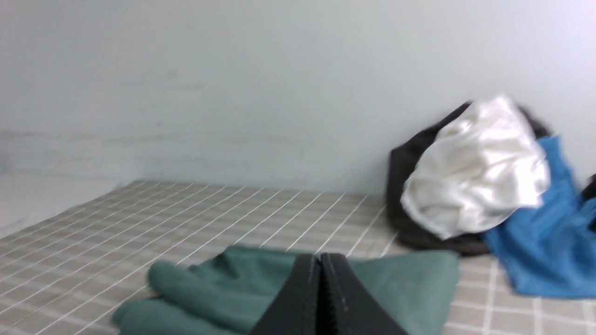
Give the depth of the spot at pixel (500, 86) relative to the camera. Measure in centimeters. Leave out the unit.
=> 64.0
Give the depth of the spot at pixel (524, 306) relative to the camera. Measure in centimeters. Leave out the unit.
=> 46.1
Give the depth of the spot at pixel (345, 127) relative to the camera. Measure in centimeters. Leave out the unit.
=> 77.7
